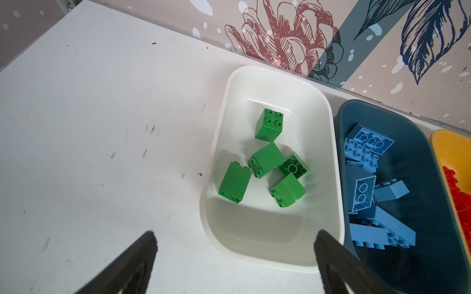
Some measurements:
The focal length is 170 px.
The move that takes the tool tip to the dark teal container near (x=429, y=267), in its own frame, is 26 cm to the right, 15 cm down and 6 cm forward.
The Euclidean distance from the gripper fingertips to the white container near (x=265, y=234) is 15 cm.
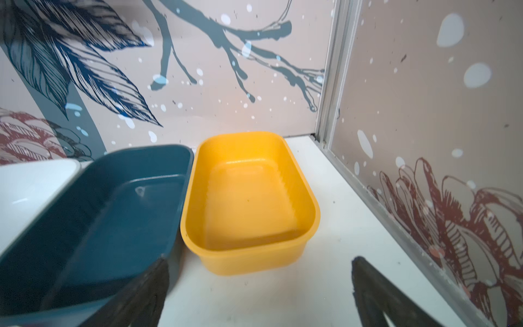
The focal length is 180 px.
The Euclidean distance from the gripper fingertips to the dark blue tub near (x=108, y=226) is 29 cm.
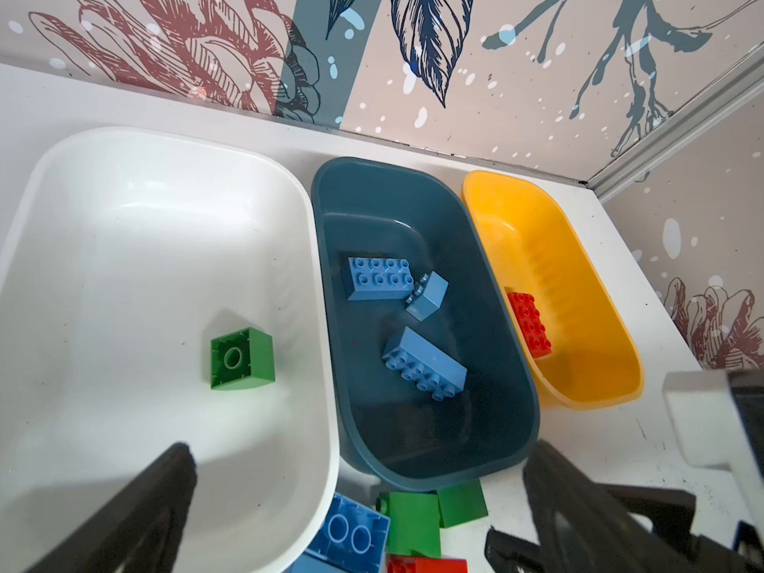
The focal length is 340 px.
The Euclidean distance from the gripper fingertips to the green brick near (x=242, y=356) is 15 cm.
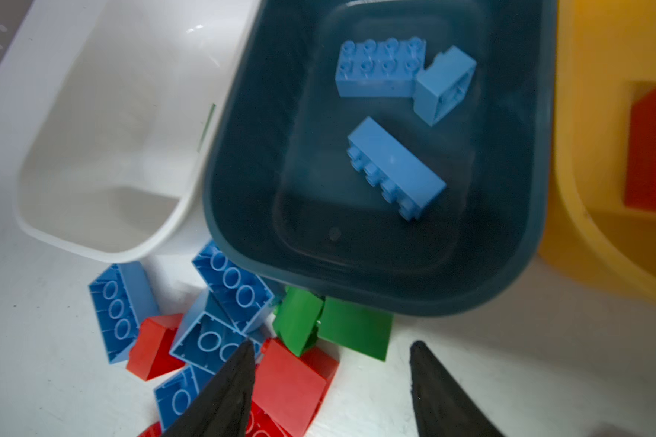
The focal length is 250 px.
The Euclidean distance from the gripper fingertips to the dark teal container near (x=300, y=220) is 11 cm.
